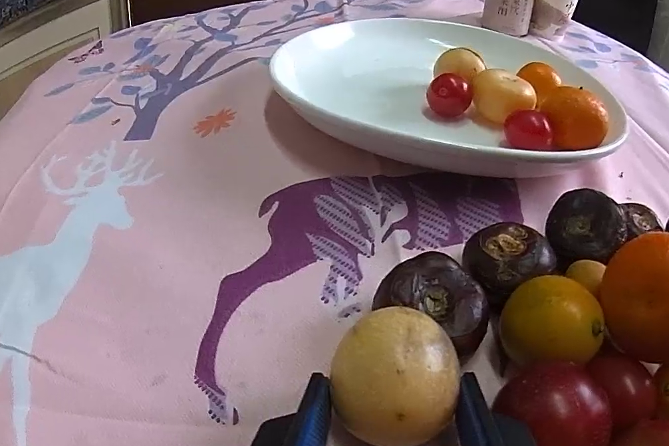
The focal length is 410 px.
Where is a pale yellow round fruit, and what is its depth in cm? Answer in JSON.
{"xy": [395, 377], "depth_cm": 10.2}
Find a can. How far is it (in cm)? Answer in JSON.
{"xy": [508, 2], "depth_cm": 41.7}
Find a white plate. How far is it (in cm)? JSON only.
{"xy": [345, 80], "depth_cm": 28.1}
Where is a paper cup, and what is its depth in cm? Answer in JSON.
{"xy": [556, 7], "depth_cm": 42.1}
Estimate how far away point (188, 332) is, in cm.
14.7
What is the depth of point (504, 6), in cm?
42.3
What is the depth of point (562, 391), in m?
0.10
